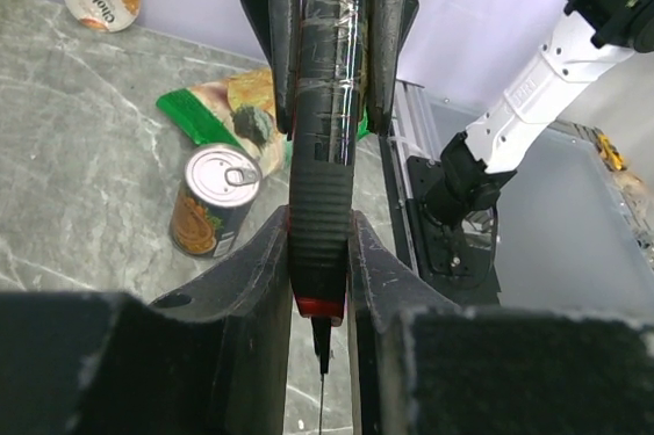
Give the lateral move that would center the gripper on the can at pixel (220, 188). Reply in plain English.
10.8 cm left, more or less.
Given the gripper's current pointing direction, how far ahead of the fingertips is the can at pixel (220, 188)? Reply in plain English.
The can at pixel (220, 188): 16.9 cm.
